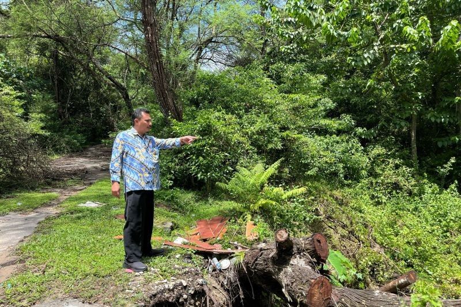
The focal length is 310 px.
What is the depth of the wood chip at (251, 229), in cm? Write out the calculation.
Endpoints: (251, 221), (251, 240)
Physical size ≈ 31.3 cm
Size in the image = 240 - 221 = 19 px
Depth = focal length · physical size / size in the image = 310 · 31.3 / 19 = 510.7 cm
